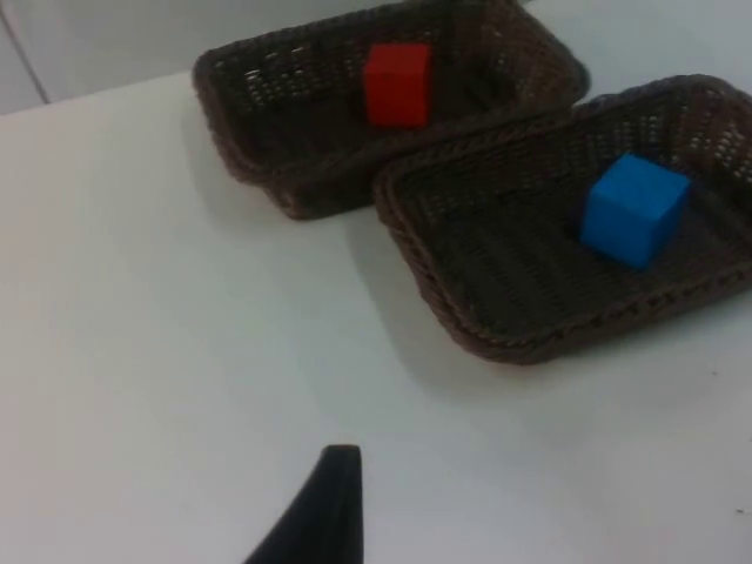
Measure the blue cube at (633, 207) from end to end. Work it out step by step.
Real size ≈ 6.8 cm
Edges: (613, 257), (652, 163)
Size in the image = √((652 - 613)² + (257 - 163)²) = 102 px
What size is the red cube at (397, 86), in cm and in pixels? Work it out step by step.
Real size ≈ 6.6 cm
Edges: (397, 44), (397, 126)
Size in the image = 126 - 44 = 82 px
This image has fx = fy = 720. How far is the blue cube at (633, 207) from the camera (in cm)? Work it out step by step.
Depth = focal length · real size / size in the image = 720 · 6.8 / 102 = 48.0 cm
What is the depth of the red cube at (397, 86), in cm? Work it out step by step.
Depth = focal length · real size / size in the image = 720 · 6.6 / 82 = 58.0 cm
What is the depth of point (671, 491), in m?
0.41
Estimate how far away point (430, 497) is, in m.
0.41
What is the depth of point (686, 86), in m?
0.55
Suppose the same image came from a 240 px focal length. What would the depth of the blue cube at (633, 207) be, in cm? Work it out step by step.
Depth = focal length · real size / size in the image = 240 · 6.8 / 102 = 16.0 cm
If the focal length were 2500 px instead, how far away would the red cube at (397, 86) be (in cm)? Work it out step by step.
Depth = focal length · real size / size in the image = 2500 · 6.6 / 82 = 201.2 cm
